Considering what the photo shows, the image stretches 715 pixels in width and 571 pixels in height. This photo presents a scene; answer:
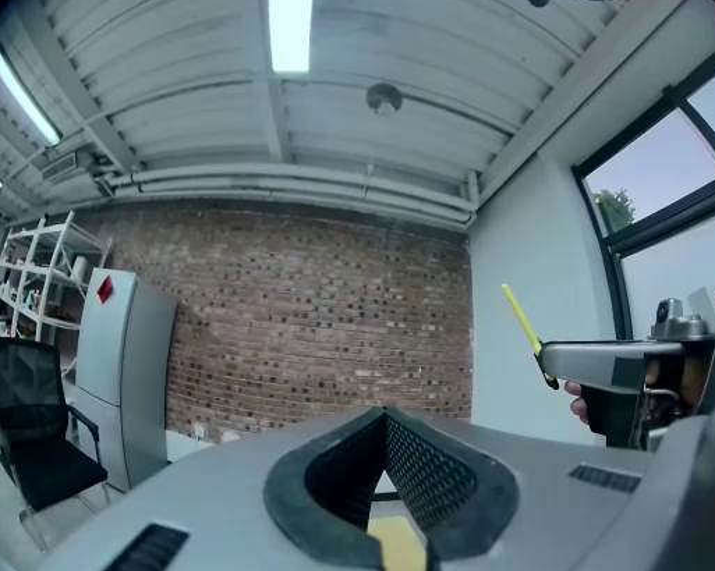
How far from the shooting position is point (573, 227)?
0.842m

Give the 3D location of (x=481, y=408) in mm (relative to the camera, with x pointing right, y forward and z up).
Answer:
(1021, 1396, -1025)

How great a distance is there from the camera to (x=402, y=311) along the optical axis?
1.716 meters

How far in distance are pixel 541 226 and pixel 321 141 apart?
1.813 m

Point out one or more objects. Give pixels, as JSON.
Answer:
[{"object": "knife", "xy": [521, 318]}]

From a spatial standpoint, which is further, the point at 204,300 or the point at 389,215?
the point at 389,215

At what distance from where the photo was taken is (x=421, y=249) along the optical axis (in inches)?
75.19

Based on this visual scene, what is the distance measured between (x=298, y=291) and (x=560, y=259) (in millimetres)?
1841

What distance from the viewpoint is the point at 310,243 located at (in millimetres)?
1805

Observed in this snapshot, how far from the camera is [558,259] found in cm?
95.4

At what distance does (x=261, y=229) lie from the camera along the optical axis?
1.794 m

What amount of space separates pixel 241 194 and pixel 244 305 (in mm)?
1048

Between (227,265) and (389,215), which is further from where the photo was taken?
(389,215)

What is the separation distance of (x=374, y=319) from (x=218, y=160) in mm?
2113

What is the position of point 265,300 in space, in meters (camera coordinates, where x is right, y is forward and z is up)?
(-0.729, 1.622, -0.108)

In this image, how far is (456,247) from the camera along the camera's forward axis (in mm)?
1971

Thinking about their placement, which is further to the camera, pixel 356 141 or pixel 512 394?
pixel 356 141

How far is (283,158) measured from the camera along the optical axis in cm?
160.5
